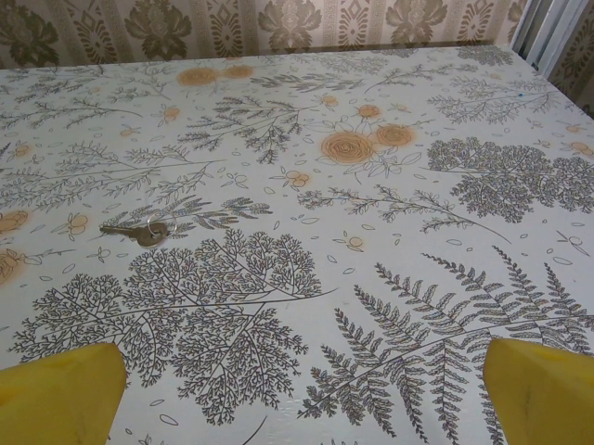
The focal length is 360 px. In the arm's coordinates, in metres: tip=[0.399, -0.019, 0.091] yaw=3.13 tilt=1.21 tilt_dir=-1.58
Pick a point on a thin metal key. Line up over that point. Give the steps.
Thin metal key: pixel (145, 238)
Where the gripper would land: (306, 437)
Offset right in the picture: about -0.095 m
Offset up in the picture: about 0.109 m
Picture right, in the arm's axes = (cos(yaw), sin(yaw)) = (cos(3.13), sin(3.13)) = (-1.000, 0.012)
Picture up, in the arm's axes = (-sin(yaw), cos(yaw)) = (-0.012, -1.000)
Move = offset right * picture right + offset up * picture up = -0.095 * (-1.000, 0.012) + 0.109 * (-0.012, -1.000) = (0.094, -0.110) m
Target = tip + move = (0.399, -0.019) + (0.094, -0.110) = (0.493, -0.129) m
Length of the move = sqrt(0.094^2 + (-0.110)^2) = 0.145 m
Lined up before moving (within 0.02 m)? 0.145 >= 0.02, so no
